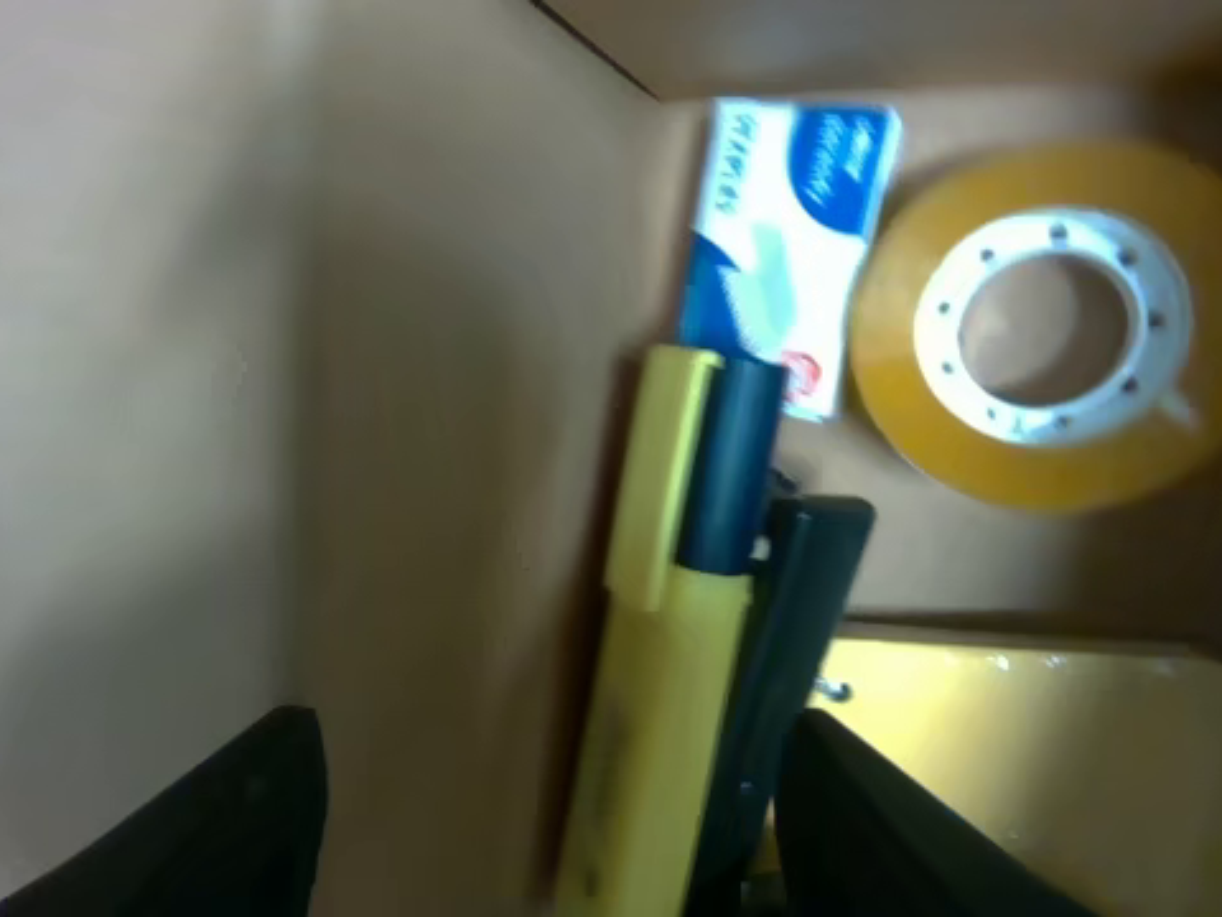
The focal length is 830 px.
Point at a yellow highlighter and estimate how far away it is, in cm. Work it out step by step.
Pixel: (686, 523)
Opposite edges: (607, 629), (737, 650)
Size in the image = sqrt((737 - 607)**2 + (650 - 629)**2) = 132 px
Physical size ~ 2.2 cm
Depth = focal length * physical size / size in the image = 830 * 2.2 / 132 = 13.8 cm
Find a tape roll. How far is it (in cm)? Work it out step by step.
Pixel: (1116, 205)
Opposite edges: (1031, 152), (1102, 506)
Size in the image = sqrt((1102 - 1031)**2 + (506 - 152)**2) = 361 px
Physical size ~ 5.6 cm
Depth = focal length * physical size / size in the image = 830 * 5.6 / 361 = 12.9 cm
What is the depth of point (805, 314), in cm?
14.1
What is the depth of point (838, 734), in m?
0.083
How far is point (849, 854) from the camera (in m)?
0.074
